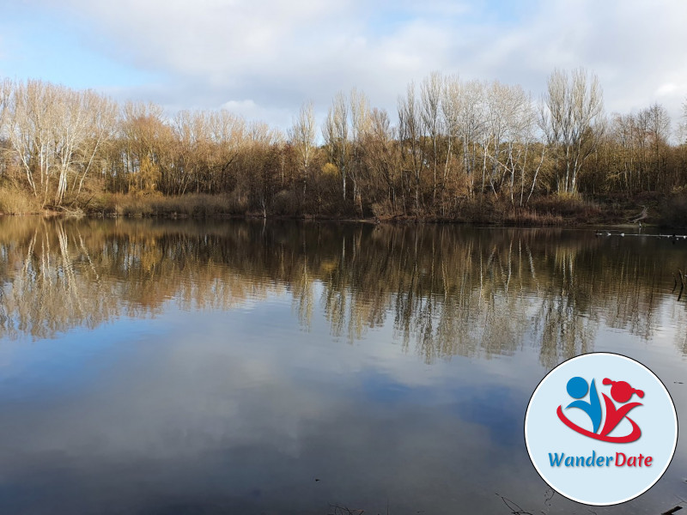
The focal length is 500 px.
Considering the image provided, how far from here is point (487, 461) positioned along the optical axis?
14.3 ft

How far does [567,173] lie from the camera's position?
42.2 m

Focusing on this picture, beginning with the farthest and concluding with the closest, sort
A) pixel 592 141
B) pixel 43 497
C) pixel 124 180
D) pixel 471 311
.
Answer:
pixel 124 180 > pixel 592 141 > pixel 471 311 > pixel 43 497

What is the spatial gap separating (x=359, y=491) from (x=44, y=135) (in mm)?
46868

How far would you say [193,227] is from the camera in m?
35.7

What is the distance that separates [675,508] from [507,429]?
5.16 feet

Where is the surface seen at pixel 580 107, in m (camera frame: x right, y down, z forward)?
(19.68, -12.46, 41.75)

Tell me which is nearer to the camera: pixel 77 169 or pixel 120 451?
pixel 120 451

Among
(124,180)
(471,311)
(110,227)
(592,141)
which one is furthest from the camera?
(124,180)

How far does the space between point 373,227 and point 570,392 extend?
35.9 meters

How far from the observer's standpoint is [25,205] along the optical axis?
42.2 m

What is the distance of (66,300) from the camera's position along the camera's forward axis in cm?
1048

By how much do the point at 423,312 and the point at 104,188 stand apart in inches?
2050

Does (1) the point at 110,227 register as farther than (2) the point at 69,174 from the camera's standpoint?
No

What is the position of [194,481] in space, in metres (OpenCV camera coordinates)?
(-1.18, 1.78, 3.99)

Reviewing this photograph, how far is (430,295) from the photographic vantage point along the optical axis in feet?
39.0

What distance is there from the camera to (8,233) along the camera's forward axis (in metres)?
25.6

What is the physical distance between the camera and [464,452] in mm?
4512

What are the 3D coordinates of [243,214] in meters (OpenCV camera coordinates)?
(-10.89, -4.72, 54.66)

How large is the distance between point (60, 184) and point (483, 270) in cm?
4059

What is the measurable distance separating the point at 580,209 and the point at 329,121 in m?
25.7

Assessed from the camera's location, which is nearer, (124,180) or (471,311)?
(471,311)

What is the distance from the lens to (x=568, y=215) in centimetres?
4062
